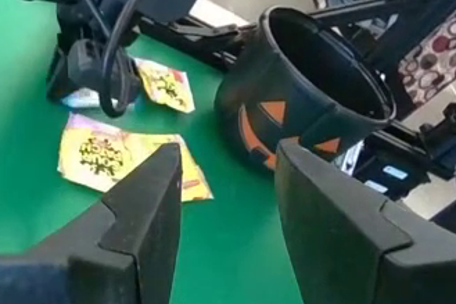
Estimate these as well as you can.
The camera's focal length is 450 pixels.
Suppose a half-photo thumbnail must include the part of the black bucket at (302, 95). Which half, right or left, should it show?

Right

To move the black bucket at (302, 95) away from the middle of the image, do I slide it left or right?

Right

